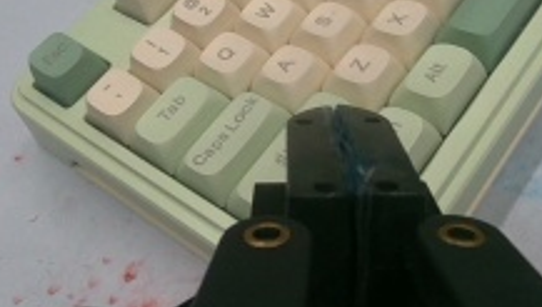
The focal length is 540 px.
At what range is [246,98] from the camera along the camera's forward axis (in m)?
0.151

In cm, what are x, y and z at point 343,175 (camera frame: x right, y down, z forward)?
(1.2, 0.4, 9.1)

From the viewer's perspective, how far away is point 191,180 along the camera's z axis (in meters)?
0.145

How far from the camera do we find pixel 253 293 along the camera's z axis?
0.066 meters

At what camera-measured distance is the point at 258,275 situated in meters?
0.070

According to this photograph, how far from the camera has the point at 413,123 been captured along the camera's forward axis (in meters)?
0.133

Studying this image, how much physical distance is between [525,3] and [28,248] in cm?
17.1

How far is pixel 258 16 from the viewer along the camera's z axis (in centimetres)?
16.6

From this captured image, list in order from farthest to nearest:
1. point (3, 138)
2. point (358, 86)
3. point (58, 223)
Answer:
point (3, 138)
point (58, 223)
point (358, 86)

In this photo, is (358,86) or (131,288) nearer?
(358,86)

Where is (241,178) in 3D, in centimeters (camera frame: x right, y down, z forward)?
(-0.7, 0.7, 14.2)

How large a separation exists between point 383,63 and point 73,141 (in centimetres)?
9.3

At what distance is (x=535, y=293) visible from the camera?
0.202 feet

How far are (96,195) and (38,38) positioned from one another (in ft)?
0.323

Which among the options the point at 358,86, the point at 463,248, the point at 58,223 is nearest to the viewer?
the point at 463,248

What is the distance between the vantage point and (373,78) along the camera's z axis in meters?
0.142

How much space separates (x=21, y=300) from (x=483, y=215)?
0.466ft

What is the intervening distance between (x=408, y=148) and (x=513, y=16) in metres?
0.051

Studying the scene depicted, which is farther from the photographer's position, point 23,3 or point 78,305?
point 23,3

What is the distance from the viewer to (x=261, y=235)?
0.263 ft

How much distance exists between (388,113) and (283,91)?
0.098ft

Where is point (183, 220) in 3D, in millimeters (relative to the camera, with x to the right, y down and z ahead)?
(-23, 18, 143)

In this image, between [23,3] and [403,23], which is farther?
[23,3]
